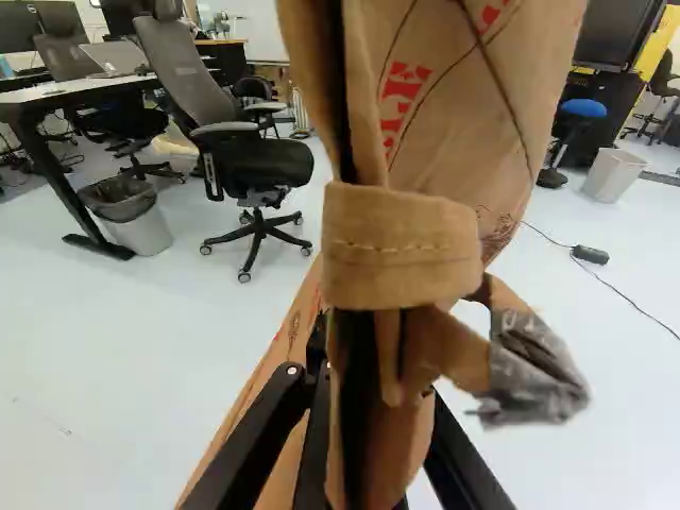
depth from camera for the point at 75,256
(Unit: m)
1.580
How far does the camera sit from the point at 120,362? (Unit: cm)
105.3
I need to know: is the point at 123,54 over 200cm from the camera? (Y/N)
N
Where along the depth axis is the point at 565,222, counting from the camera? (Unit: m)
1.946
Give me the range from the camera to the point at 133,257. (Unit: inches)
62.0
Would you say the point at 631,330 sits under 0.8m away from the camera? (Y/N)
N
